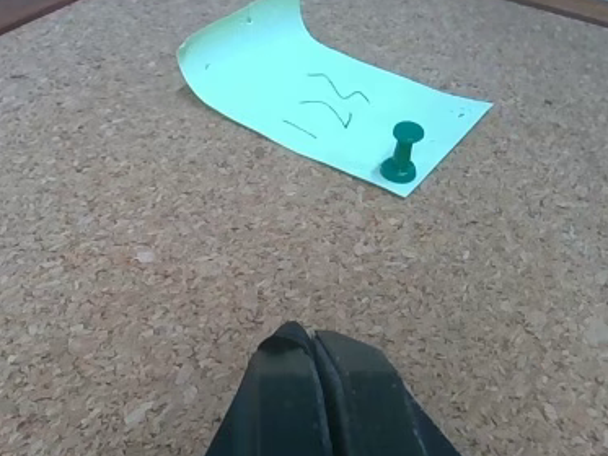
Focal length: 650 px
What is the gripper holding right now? Nothing, its jaws are empty.
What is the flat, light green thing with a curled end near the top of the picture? A paper note
please estimate depth for the dark green pushpin at (400, 152)
Give it in mm. No need to be exact. 149 millimeters
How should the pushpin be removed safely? Grip it by its plastic head and pull it straight up, keeping clear of the sharp point.
